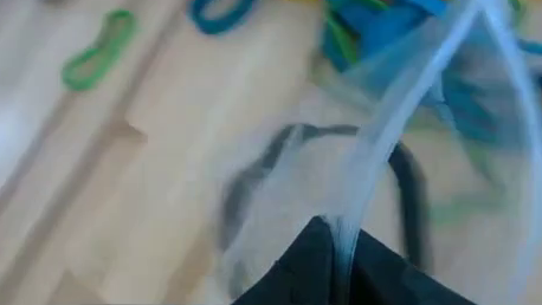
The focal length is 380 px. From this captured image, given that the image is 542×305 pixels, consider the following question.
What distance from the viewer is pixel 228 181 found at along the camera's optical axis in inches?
9.16

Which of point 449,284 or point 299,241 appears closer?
point 299,241

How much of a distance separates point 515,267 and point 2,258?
317 mm

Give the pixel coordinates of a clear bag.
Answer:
[458, 108]

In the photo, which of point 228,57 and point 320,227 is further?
point 228,57

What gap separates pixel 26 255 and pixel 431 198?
0.26 metres

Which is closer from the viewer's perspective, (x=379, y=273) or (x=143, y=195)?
(x=379, y=273)

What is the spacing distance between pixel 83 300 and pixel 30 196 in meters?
0.09

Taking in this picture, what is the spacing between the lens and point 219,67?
259mm

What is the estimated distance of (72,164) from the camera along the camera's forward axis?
273 millimetres

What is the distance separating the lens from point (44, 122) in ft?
0.96

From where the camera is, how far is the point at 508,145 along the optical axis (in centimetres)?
19.1

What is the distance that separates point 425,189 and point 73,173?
0.756ft

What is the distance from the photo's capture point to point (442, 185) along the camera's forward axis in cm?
19.5

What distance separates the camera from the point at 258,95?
0.801ft

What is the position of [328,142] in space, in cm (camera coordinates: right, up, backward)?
(3.3, 0.6, -22.1)

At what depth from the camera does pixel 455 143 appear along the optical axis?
0.654 ft

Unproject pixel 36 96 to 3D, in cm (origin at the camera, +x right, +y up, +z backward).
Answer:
(-18.2, 4.3, -30.3)
